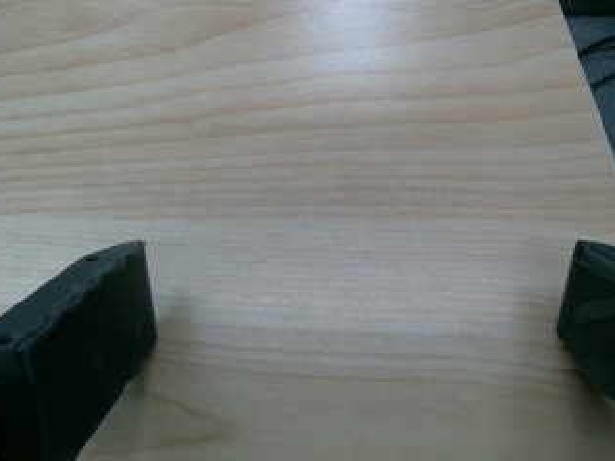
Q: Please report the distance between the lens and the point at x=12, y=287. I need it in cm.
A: about 10.5 centimeters
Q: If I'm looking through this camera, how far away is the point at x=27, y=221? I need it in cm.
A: about 11.2 centimeters
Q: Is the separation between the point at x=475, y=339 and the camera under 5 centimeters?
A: no
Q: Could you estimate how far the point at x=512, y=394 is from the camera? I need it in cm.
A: about 9.0 centimeters
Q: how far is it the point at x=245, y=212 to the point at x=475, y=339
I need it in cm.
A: about 6.5 centimeters
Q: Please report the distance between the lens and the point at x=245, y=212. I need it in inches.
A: about 4.4 inches
